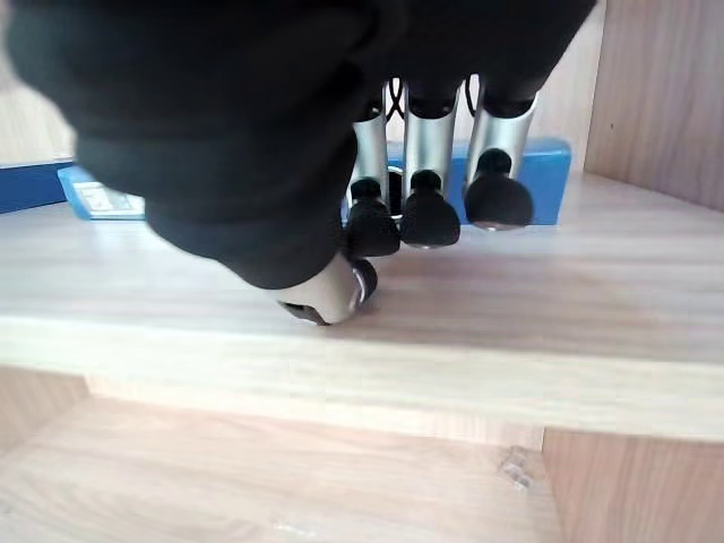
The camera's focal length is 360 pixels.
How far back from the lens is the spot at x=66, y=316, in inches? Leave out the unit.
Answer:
4.9
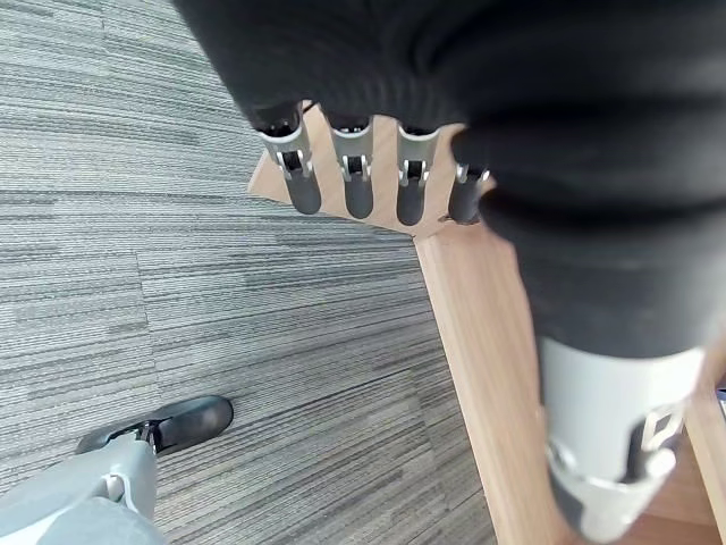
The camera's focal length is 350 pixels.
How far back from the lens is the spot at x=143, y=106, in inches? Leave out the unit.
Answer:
22.0
